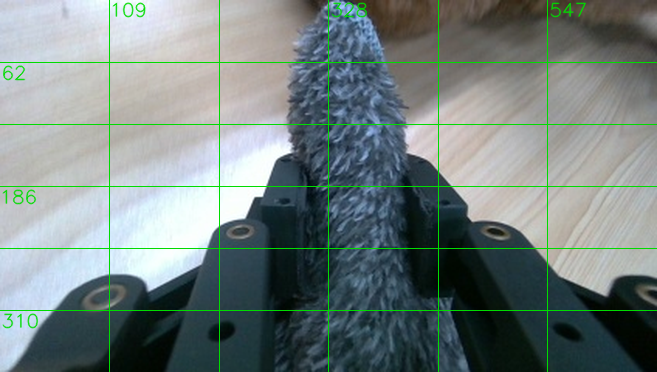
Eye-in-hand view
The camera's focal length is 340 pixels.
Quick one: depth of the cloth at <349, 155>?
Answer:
About 9.0 centimetres
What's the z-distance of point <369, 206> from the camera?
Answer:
About 8.5 centimetres
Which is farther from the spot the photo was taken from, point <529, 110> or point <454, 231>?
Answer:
Point <529, 110>
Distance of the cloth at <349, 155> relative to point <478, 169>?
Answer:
About 11.5 centimetres
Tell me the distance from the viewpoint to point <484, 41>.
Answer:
About 22.8 centimetres
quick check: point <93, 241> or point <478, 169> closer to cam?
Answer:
Point <93, 241>
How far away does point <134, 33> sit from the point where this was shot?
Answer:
About 15.1 centimetres
